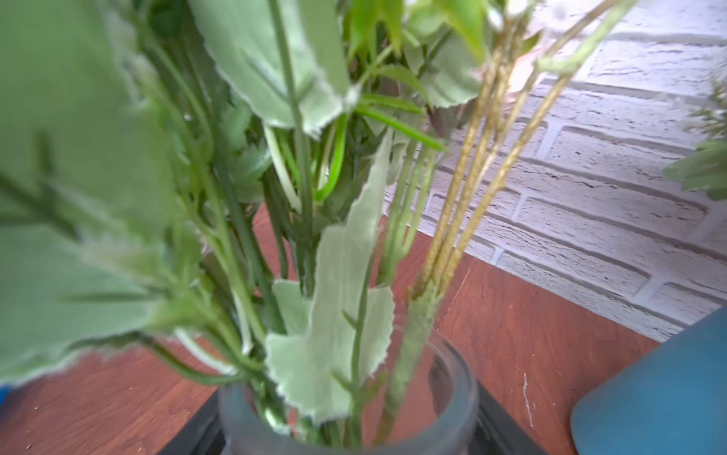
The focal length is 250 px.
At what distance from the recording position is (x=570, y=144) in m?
0.33

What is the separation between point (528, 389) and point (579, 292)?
0.690ft

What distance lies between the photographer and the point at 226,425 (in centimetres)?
6.4

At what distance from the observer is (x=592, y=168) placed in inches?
12.92

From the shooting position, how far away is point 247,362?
6.3cm

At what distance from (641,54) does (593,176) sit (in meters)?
0.13

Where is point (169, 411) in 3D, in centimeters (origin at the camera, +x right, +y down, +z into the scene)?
(-16.0, 16.0, 22.9)

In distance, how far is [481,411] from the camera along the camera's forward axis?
6.6 centimetres

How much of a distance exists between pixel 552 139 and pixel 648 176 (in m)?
0.10

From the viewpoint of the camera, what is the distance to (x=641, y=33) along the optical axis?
0.27 meters

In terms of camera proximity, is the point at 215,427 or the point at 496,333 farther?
the point at 496,333

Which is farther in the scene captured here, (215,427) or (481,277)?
(481,277)

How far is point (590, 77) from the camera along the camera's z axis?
300 mm

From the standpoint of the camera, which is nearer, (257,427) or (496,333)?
(257,427)

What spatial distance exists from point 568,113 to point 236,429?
439 millimetres

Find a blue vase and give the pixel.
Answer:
[660,393]

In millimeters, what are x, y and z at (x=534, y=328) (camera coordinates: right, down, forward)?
(241, 129, 329)

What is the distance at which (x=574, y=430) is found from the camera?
22.9 centimetres
